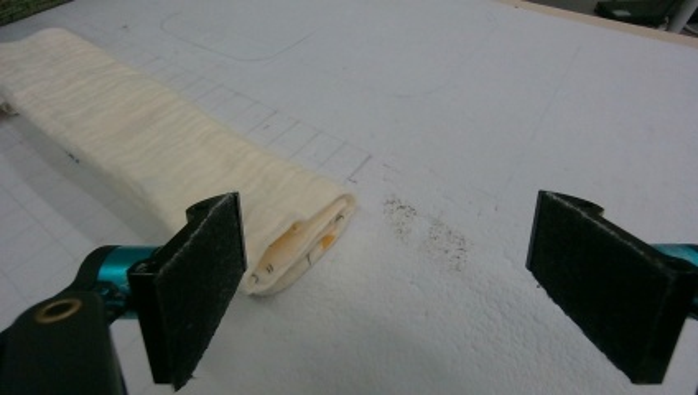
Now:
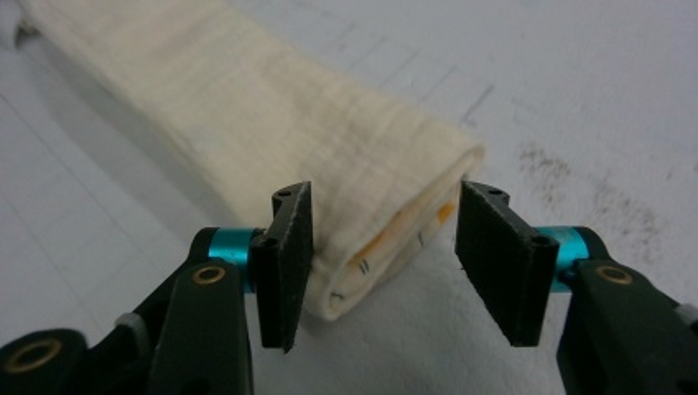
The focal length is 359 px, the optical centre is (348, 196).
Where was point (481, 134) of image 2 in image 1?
[359, 188]
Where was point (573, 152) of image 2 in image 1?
[420, 199]
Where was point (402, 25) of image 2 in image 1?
[312, 111]
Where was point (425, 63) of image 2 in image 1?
[325, 139]
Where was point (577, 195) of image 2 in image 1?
[419, 228]
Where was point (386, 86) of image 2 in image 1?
[295, 155]
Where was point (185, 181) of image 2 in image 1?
[136, 227]
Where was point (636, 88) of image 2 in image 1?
[465, 156]
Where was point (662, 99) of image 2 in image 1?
[480, 164]
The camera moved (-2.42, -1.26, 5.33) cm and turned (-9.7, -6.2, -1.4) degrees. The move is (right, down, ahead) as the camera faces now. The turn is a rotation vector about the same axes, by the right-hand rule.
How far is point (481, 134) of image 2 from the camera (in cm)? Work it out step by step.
In image 1: (359, 188)
Lens distortion: small
Corrected for the turn = (359, 188) rotated by (9.7, 6.2, 1.4) degrees = (400, 127)
Disparity in x = 400 - 481 = -81 px
Pixels from centre = 400 - 348 = 52 px
Depth = (focal length * move right - pixels from centre * move ahead) / disparity = (359 * (-2.42) - 52 * 5.33) / (-81) = (-868.78 - 277.16) / (-81) = -1145.94 / (-81) = 14.1 cm
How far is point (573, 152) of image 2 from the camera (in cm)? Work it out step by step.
In image 1: (420, 199)
Lens distortion: small
Corrected for the turn = (420, 199) rotated by (9.7, 6.2, 1.4) degrees = (463, 139)
Disparity in x = 463 - 573 = -110 px
Pixels from centre = 463 - 348 = 115 px
Depth = (focal length * move right - pixels from centre * move ahead) / disparity = (359 * (-2.42) - 115 * 5.33) / (-110) = (-868.78 - 612.95) / (-110) = -1481.73 / (-110) = 13.5 cm
